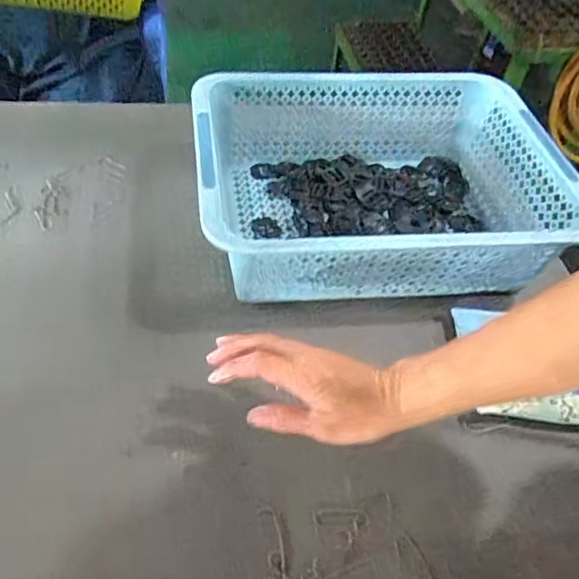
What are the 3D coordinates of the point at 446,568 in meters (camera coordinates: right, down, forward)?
(0.118, 0.211, 0.480)

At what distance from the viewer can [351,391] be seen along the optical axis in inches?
17.29

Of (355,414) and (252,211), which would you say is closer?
(355,414)

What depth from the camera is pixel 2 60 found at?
36.97 inches

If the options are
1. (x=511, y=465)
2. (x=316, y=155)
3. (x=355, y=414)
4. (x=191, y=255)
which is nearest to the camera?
(x=355, y=414)

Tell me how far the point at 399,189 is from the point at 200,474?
0.439 metres

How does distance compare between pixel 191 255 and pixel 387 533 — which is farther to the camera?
pixel 191 255

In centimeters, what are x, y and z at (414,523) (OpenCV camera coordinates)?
(9.8, 18.5, 49.8)

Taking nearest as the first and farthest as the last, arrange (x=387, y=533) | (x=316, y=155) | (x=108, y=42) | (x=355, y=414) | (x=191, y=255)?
(x=355, y=414)
(x=387, y=533)
(x=191, y=255)
(x=316, y=155)
(x=108, y=42)

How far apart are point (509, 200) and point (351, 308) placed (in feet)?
0.813

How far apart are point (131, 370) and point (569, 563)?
1.278 feet

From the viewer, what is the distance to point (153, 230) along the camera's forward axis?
675mm

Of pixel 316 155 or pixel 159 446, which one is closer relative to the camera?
pixel 159 446

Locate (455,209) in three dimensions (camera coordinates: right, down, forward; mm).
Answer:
(205, -102, 752)

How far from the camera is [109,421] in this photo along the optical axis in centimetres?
50.5

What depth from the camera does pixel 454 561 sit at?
1.586 feet

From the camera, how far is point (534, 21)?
2447 mm

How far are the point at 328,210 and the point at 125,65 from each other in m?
0.683

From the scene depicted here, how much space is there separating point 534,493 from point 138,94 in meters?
1.086

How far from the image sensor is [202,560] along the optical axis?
45.4 cm

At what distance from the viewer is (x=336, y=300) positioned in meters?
0.633

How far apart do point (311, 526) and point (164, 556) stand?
0.116 m

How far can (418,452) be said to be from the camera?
536mm
